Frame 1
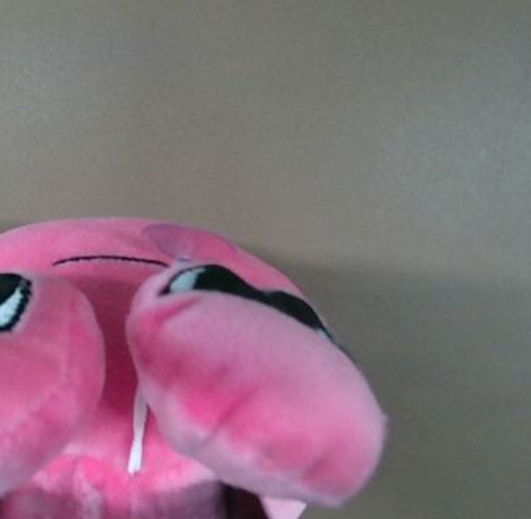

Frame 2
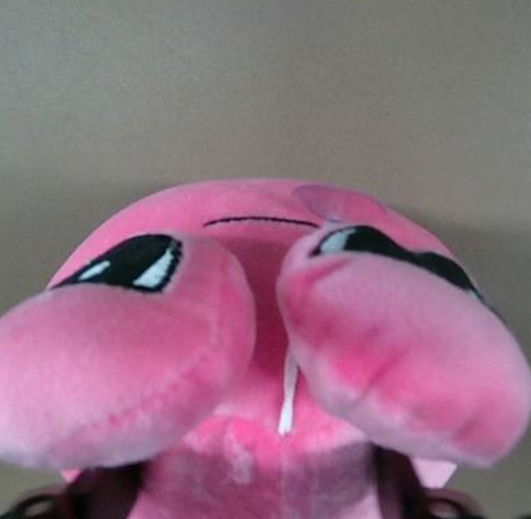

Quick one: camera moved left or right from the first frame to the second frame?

left

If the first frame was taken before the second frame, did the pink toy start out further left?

yes

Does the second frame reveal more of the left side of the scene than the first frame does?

yes

